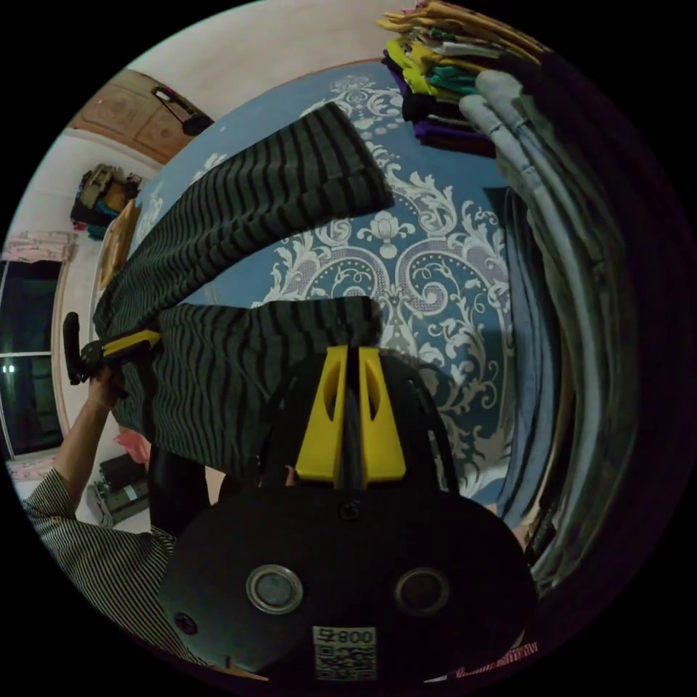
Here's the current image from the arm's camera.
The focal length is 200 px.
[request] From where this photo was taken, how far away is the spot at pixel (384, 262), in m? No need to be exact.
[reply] Close to 0.21 m.
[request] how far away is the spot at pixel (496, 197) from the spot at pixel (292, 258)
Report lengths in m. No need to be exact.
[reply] roughly 0.28 m
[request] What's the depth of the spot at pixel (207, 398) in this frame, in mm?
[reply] Somewhere near 263 mm.
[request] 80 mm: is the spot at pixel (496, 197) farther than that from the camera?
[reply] Yes
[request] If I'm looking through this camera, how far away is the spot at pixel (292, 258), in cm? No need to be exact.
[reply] I'd estimate 24 cm.
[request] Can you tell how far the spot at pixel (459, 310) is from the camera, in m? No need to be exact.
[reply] About 0.19 m.
